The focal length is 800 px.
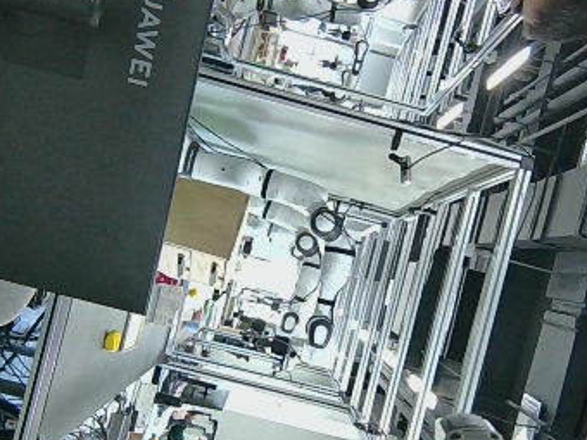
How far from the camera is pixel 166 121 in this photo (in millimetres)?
754

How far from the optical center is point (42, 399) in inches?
86.16

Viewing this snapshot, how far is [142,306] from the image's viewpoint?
30.64 inches

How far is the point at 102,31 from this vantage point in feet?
2.448

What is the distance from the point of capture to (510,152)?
89.57 inches

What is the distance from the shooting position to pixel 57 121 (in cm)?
75.7

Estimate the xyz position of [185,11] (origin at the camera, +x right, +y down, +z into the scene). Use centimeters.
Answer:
(-9.7, -18.7, 74.4)

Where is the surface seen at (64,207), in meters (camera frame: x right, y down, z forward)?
(-0.216, -0.011, 0.768)

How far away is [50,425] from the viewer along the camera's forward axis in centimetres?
230.4

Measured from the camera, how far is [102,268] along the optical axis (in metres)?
0.775

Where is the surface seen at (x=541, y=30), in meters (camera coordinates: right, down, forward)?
(0.390, -0.298, 1.278)

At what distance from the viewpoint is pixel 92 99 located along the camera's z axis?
753 mm
